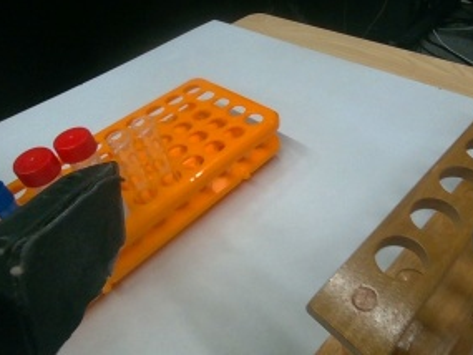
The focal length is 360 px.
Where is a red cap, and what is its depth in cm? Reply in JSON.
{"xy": [75, 143], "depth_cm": 19.6}
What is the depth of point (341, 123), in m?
0.37
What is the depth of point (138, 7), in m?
1.15
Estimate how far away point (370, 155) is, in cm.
33.2
